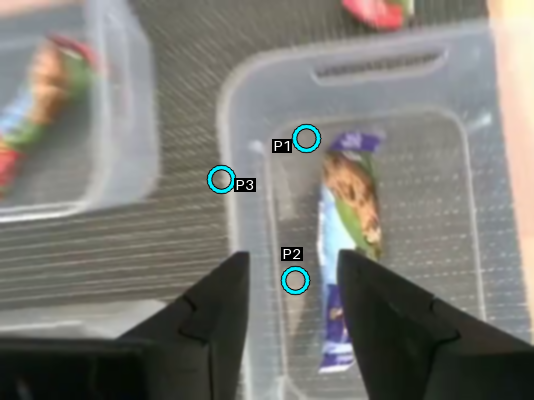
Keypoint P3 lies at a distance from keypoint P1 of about 6.0 cm.
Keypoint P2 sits 22.8 cm from the camera.
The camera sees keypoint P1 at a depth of 23.0 cm.
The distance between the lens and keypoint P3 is 23.4 cm.
